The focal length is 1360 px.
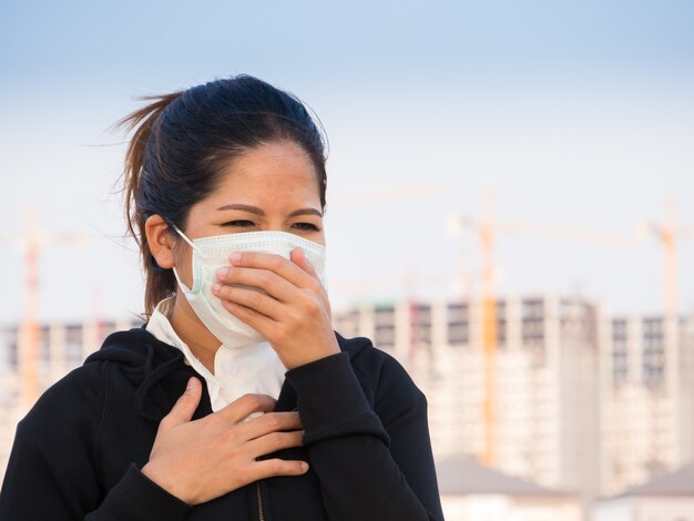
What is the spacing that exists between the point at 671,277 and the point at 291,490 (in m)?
77.6

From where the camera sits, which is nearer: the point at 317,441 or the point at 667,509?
the point at 317,441

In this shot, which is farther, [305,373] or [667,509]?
[667,509]

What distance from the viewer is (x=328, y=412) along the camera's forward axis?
2.09 m

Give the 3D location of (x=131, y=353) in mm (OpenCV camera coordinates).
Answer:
(-366, 157, 2301)

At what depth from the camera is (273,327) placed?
212cm

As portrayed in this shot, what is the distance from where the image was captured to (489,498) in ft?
35.0

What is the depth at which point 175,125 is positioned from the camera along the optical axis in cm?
237

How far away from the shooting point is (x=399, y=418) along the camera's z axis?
229 centimetres

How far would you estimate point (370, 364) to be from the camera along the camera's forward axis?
2.35m

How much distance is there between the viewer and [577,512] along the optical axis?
35.0ft

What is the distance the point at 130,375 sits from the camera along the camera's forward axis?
228cm

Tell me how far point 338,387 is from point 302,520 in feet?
0.74

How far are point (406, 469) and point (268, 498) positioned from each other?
244 mm

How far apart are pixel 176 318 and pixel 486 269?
50.2 meters

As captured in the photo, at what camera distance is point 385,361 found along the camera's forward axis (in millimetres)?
2363

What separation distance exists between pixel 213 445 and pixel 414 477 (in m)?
0.34

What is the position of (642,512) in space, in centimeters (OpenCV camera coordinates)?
(167, 143, 767)

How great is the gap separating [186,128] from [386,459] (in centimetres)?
68

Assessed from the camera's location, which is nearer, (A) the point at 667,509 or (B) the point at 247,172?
(B) the point at 247,172

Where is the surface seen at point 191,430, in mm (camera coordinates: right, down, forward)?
(-250, 273, 2176)
